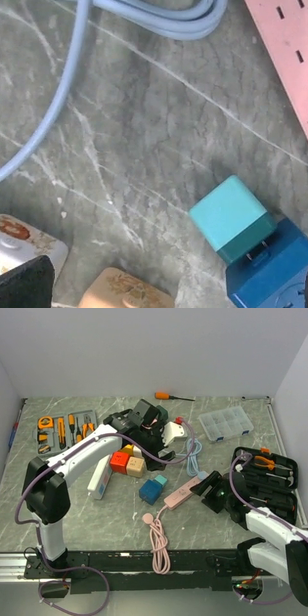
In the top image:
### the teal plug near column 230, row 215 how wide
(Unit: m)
0.040

